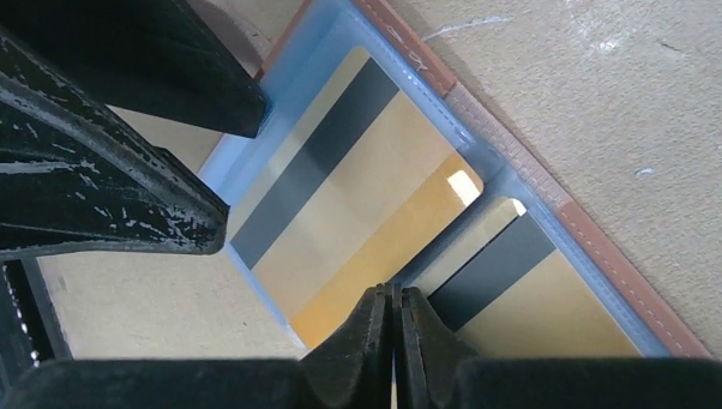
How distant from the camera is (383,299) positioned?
12.9 centimetres

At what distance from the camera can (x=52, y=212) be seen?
11.8cm

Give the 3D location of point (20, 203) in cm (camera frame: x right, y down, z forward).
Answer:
(-7.2, 0.0, 11.6)

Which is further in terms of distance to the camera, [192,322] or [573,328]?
[192,322]

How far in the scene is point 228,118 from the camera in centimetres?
16.8

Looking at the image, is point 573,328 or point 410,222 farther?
point 410,222

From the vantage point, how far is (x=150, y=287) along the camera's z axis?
248 mm

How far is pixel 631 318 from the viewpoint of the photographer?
0.403ft

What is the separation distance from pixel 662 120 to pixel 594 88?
1.8 cm

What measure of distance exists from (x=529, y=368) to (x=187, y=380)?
22mm

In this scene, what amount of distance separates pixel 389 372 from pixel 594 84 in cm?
8.8

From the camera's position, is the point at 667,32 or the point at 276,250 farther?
the point at 276,250

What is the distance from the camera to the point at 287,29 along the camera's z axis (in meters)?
0.177

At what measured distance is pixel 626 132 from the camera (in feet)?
0.398

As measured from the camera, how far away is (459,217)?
14.4 cm

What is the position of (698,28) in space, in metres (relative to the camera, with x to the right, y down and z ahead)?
(0.076, -0.040, 0.110)

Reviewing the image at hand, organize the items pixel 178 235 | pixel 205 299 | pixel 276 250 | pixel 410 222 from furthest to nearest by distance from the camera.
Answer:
pixel 205 299 > pixel 276 250 > pixel 410 222 > pixel 178 235

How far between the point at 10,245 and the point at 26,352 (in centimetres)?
25.2

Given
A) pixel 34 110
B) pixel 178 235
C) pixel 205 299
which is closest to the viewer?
pixel 34 110

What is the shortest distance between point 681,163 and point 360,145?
0.280 feet

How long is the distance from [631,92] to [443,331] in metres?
0.073

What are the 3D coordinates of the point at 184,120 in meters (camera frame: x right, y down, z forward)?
(-0.056, -0.027, 0.169)

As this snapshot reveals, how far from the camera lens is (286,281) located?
0.180 metres
